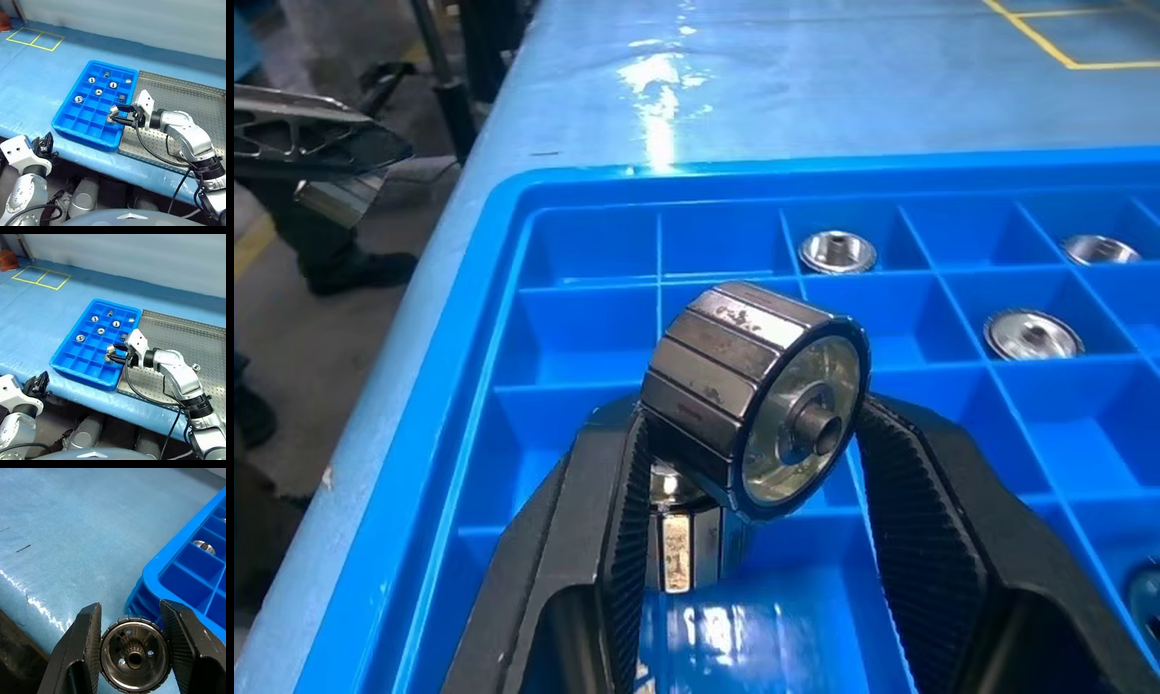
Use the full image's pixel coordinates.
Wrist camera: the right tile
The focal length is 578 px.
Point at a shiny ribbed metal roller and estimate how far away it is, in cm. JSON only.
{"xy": [757, 401], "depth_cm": 8.2}
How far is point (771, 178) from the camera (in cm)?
23.9
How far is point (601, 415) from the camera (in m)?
0.089
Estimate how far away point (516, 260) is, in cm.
21.6
